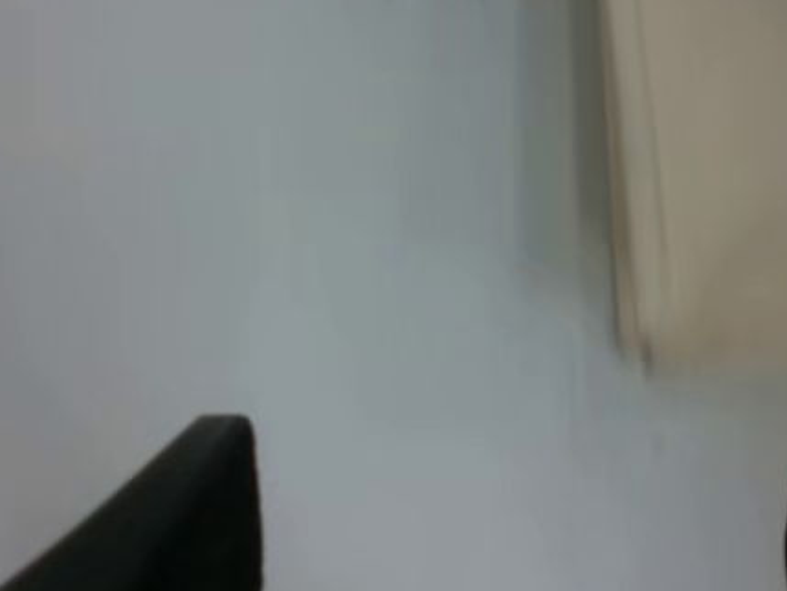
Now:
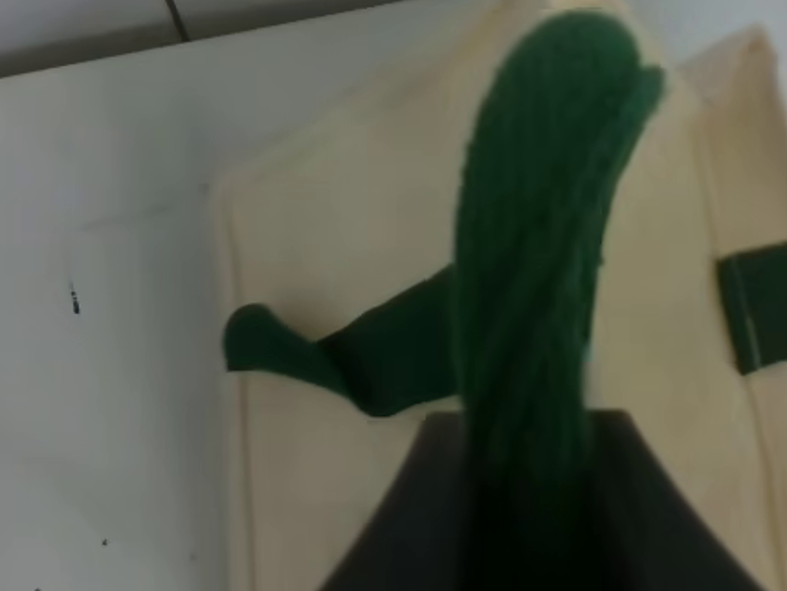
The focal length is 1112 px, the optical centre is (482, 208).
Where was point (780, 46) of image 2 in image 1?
out of view
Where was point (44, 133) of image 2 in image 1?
out of view
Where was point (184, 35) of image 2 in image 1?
out of view
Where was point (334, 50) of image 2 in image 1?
out of view
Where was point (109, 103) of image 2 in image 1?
out of view
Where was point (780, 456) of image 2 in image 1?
out of view
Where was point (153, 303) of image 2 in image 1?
out of view
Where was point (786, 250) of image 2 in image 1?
out of view
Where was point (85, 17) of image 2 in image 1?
out of view
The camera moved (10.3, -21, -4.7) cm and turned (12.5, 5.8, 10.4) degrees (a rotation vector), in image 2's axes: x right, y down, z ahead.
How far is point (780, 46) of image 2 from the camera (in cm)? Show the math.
In image 1: out of view, so can't triangulate
Depth ≈ 55.4 cm
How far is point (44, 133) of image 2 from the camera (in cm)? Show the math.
In image 1: out of view, so can't triangulate
Depth ≈ 52.7 cm
